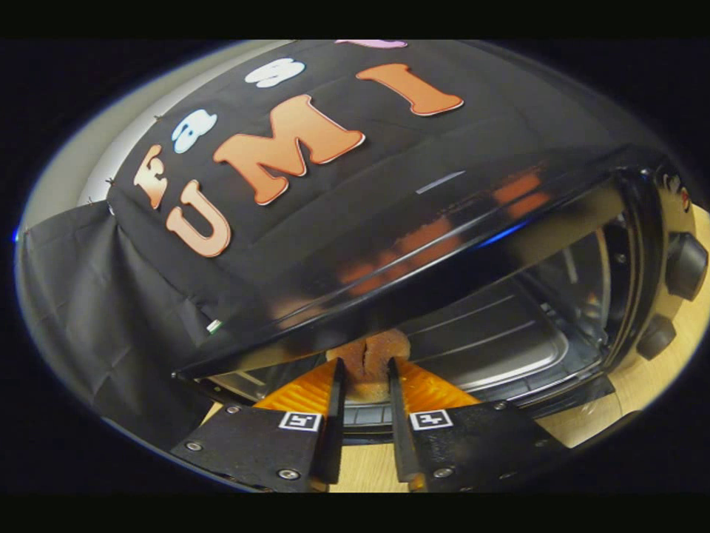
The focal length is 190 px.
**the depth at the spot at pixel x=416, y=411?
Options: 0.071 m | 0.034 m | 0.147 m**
0.071 m

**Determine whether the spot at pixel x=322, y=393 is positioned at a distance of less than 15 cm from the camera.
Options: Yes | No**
Yes

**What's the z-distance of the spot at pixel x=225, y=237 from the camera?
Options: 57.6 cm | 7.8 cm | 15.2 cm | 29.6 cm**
57.6 cm

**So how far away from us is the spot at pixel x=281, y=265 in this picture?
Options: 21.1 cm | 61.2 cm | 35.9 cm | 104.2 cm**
61.2 cm

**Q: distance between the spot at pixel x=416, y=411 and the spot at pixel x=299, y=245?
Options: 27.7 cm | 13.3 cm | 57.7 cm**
57.7 cm

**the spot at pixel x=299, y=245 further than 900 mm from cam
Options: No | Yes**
No

